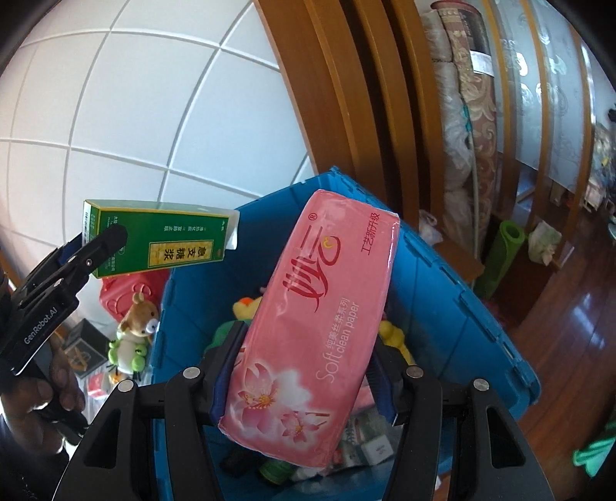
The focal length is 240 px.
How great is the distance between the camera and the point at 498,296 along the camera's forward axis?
3.540ft

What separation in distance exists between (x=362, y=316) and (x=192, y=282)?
0.43 meters

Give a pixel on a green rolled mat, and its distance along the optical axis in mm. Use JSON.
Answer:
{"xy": [501, 254], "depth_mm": 856}

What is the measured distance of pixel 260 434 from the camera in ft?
0.23

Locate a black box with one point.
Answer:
(83, 347)

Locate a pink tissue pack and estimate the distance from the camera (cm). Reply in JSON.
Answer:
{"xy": [316, 324], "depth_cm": 8.8}

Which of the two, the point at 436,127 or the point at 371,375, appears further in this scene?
the point at 436,127

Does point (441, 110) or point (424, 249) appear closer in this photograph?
point (424, 249)

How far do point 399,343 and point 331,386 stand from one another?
330 millimetres

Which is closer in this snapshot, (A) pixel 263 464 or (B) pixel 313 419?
(B) pixel 313 419

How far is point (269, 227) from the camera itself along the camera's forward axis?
0.57m

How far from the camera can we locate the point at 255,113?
1.976 ft

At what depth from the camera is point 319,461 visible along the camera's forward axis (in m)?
0.07

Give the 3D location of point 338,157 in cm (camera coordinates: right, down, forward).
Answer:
(10.4, -31.8, 65.8)

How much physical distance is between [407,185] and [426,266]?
1.937 feet

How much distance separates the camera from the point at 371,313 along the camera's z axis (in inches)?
3.61

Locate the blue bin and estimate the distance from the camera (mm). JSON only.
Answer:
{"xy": [443, 285], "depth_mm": 235}

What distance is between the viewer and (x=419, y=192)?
812 mm

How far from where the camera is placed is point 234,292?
1.991 ft

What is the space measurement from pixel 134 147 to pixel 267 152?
0.44m

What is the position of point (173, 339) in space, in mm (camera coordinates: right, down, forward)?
(-199, 114, 309)
